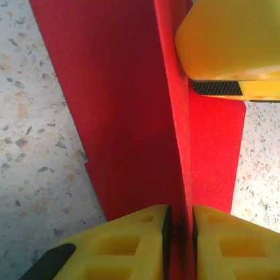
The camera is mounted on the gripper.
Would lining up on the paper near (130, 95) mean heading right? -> No.
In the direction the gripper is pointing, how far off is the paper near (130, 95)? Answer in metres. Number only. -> 0.040
